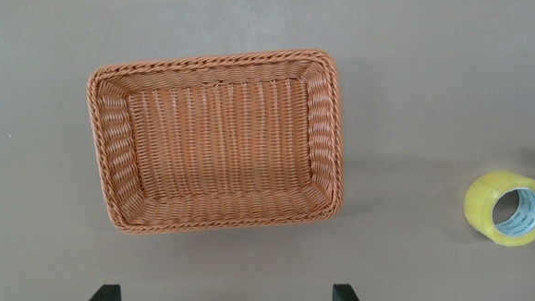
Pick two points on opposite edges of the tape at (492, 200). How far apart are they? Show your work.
Real size ≈ 11.5 cm
Edge pixels: (503, 171), (503, 245)
Size in the image = 245 - 171 = 74 px
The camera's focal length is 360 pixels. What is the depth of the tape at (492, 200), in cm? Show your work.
Depth = focal length × real size / size in the image = 360 × 11.5 / 74 = 55.9 cm
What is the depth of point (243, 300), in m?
0.60
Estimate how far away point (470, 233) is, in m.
0.59
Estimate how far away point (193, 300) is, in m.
0.60
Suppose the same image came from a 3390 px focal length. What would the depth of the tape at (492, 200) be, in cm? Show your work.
Depth = focal length × real size / size in the image = 3390 × 11.5 / 74 = 526.8 cm
